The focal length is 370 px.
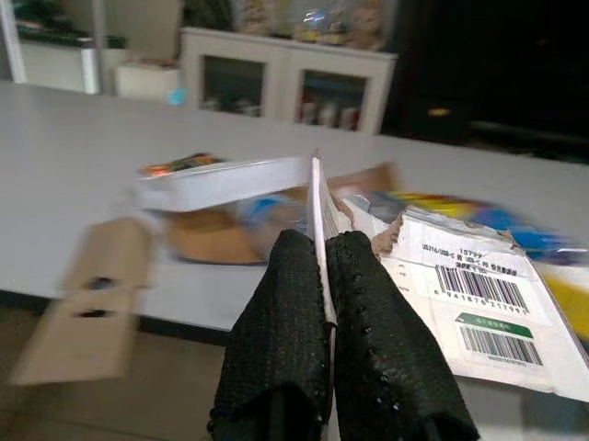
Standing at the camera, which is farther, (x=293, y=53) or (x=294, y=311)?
(x=293, y=53)

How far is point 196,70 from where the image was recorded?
1.25m

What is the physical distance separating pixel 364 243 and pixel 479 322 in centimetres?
6.5

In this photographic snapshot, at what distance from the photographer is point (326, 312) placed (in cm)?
6.9

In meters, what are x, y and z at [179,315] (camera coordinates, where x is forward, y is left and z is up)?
(0.255, 0.076, -0.067)

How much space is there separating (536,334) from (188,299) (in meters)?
0.22

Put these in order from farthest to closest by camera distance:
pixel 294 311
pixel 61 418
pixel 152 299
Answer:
pixel 61 418 > pixel 152 299 > pixel 294 311

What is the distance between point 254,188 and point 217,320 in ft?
0.55

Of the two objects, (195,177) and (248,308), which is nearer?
(248,308)

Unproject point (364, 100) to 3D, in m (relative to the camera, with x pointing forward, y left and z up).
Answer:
(1.247, -0.247, 0.390)

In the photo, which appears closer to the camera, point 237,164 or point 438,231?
point 438,231

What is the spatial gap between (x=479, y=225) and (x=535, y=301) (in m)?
0.04

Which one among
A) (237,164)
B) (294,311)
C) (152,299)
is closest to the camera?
(294,311)

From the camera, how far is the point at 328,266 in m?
0.08

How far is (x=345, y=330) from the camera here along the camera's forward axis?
66 millimetres

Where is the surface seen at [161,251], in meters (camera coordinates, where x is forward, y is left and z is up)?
(0.318, 0.110, -0.029)

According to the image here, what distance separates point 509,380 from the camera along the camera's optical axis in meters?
0.10

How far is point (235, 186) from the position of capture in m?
0.38

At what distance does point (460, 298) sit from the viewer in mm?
132

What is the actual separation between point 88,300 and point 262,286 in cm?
23.0

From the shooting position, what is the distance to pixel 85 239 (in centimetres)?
31.3

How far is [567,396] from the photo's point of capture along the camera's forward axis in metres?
0.10

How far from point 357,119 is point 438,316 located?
1228 millimetres
